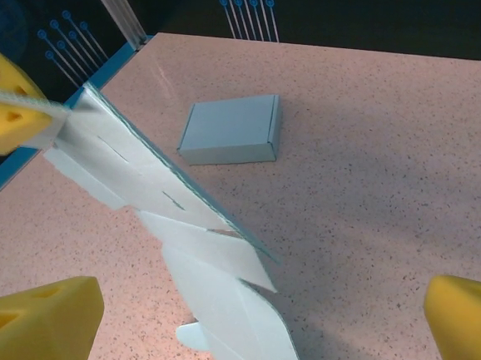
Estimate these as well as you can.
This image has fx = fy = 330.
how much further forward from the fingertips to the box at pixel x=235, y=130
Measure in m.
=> Still 0.404 m.
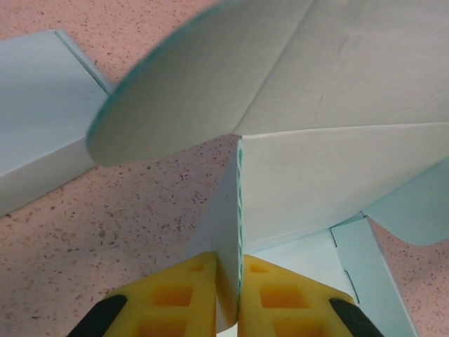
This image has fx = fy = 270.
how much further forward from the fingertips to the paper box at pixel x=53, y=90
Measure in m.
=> Still 0.122 m.
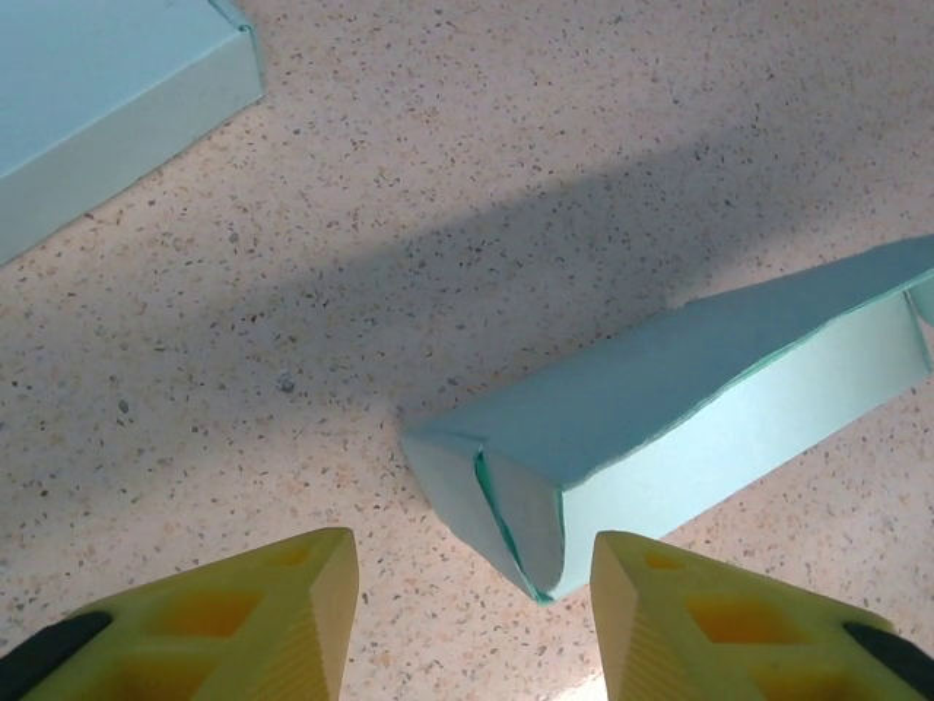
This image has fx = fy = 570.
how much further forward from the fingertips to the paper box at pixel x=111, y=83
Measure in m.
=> Still 0.171 m.
